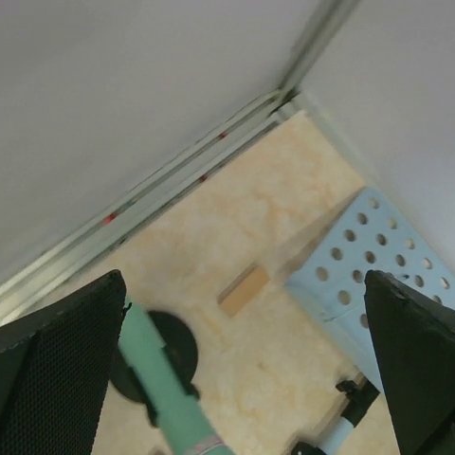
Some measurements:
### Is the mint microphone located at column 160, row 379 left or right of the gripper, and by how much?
6.5cm to the left.

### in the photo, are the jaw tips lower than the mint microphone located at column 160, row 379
No.

